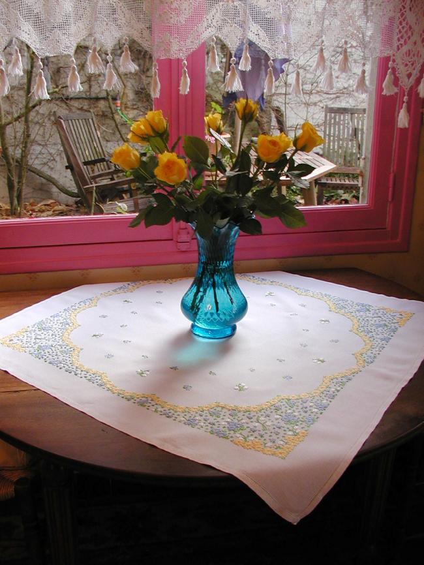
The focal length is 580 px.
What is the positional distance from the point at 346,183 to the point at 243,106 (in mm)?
822

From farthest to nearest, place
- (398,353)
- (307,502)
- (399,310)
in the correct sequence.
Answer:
(399,310) → (398,353) → (307,502)

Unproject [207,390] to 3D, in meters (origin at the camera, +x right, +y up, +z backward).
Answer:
(-0.01, -0.22, -1.19)

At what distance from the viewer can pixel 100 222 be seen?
183 cm

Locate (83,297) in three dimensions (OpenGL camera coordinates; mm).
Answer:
(-377, -43, -1700)

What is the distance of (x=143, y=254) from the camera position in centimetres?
188

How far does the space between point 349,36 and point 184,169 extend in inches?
29.4

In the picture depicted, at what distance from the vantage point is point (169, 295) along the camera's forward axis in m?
1.72

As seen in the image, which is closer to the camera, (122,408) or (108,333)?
(122,408)

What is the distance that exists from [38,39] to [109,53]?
18 cm

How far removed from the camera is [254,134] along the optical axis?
194cm

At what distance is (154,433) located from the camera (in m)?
1.04

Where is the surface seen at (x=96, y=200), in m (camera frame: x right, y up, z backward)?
(-0.37, 0.26, -1.88)

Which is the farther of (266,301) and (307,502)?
(266,301)

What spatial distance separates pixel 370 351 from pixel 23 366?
0.79 m

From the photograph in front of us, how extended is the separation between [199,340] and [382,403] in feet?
1.54

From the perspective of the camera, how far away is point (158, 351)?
1362mm

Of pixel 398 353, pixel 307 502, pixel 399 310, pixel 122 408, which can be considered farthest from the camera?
pixel 399 310

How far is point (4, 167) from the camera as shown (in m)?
1.80

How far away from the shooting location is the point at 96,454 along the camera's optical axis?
3.23 feet

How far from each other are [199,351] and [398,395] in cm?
45

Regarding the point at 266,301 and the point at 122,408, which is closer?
the point at 122,408

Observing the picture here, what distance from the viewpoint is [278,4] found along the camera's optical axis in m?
1.53
